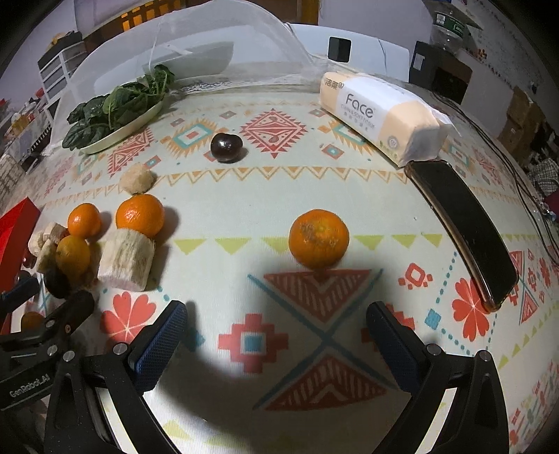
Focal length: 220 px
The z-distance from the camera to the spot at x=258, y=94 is 273 millimetres.
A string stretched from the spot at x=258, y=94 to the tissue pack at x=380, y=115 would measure 201 millimetres.
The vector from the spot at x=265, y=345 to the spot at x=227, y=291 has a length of 38 millimetres.
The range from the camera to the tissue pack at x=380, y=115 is 158 millimetres.
